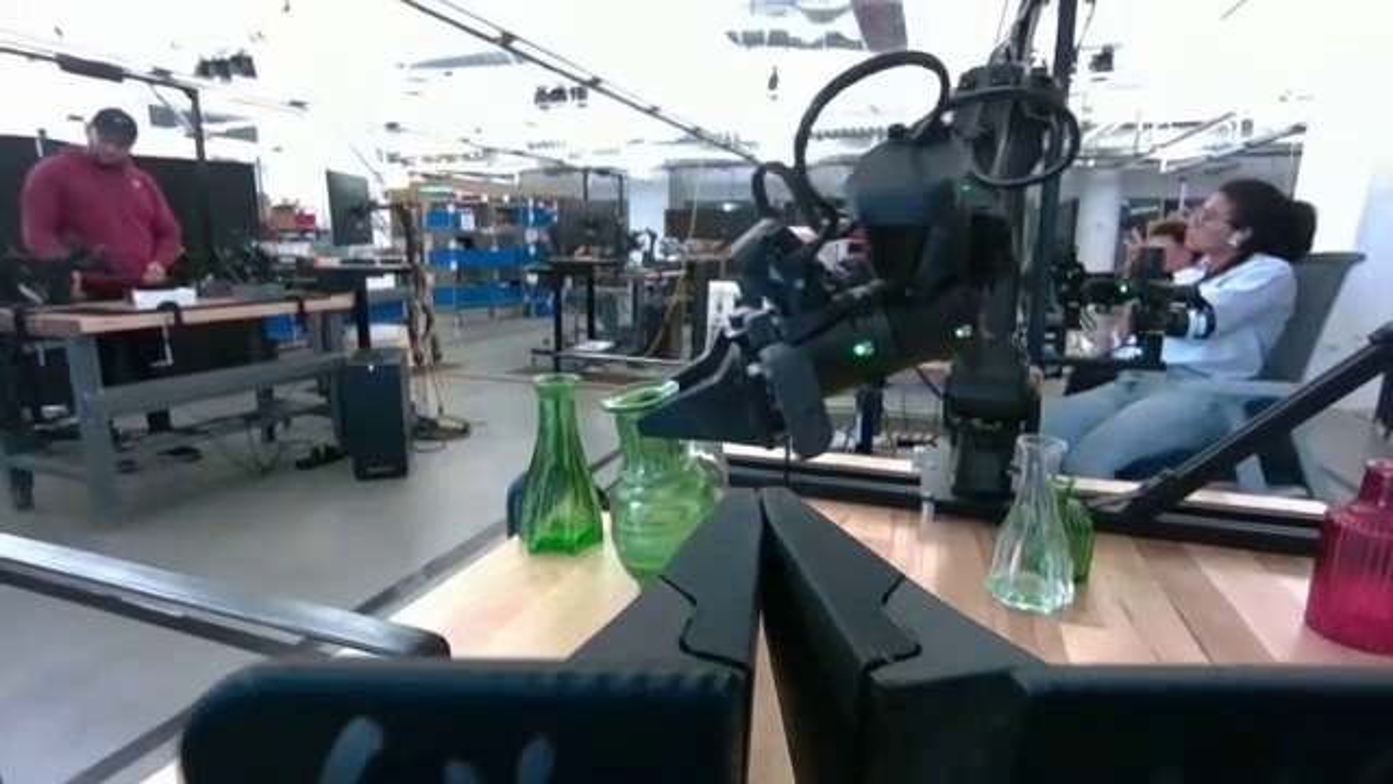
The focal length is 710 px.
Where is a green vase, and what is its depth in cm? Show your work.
Location: (558, 525)
Opposite edges: (561, 375), (561, 552)
Size in the image = 552 - 375 = 177 px
Physical size ≈ 13.2 cm
Distance = focal length × physical size / size in the image = 710 × 13.2 / 177 = 52.9 cm
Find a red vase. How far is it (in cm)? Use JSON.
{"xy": [1352, 578], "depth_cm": 49.2}
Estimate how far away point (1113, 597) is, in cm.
56.1
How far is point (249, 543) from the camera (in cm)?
271.7
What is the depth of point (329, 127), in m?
4.848
